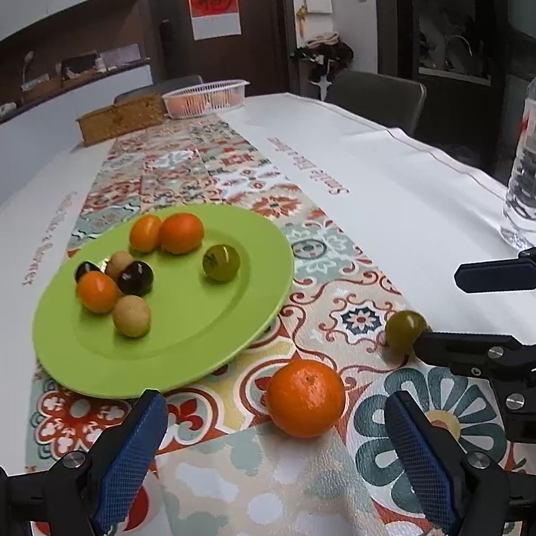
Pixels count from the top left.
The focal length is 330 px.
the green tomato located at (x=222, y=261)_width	2.8 centimetres
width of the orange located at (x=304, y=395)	3.8 centimetres
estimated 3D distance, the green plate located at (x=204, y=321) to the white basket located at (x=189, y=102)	79.6 centimetres
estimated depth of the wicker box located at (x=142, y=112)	75.8 centimetres
